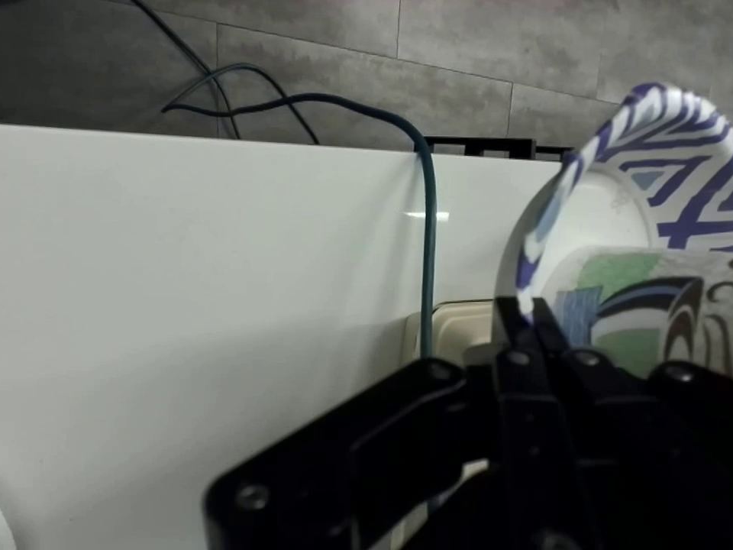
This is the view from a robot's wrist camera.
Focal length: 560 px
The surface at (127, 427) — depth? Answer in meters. 0.348 meters
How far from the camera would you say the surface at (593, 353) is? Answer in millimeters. 126 millimeters
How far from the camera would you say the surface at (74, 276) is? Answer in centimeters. 31.6 centimeters
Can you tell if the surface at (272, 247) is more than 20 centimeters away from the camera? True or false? True
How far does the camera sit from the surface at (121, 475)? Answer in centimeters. 35.2 centimeters
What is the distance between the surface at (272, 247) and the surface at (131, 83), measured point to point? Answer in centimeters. 84.4 centimeters
